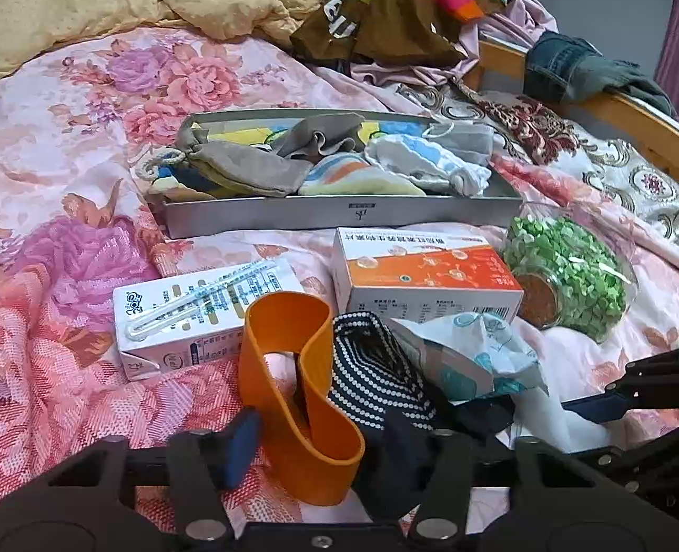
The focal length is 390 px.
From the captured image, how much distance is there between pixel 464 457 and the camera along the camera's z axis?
8.3 cm

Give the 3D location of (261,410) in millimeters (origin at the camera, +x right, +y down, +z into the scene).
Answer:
(-31, 53, 149)

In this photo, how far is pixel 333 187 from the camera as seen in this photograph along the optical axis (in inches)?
13.40

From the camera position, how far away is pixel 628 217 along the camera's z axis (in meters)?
0.392

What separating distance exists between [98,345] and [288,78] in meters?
0.604

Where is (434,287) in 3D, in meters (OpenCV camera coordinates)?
(0.061, 0.006, 0.250)

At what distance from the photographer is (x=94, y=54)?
0.498 meters

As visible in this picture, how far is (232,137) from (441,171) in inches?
11.28

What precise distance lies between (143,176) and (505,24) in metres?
0.751

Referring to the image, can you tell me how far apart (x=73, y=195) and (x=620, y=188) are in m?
0.665

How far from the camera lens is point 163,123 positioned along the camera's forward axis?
0.513 meters

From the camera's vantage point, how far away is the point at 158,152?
0.436 metres

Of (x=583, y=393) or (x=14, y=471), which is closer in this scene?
(x=14, y=471)

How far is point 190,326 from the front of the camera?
0.199 meters

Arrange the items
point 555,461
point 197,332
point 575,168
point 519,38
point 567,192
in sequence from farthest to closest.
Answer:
1. point 519,38
2. point 575,168
3. point 567,192
4. point 197,332
5. point 555,461

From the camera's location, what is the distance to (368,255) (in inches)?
10.70

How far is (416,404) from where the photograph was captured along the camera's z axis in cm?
18.9

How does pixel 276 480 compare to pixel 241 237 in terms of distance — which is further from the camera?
pixel 241 237

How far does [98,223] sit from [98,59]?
446mm

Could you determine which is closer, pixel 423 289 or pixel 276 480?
pixel 276 480

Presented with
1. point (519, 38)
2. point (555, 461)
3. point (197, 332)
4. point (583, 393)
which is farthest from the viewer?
point (519, 38)

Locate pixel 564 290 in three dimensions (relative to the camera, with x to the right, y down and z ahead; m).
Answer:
(0.184, 0.007, 0.285)

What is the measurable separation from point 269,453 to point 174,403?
0.175 ft
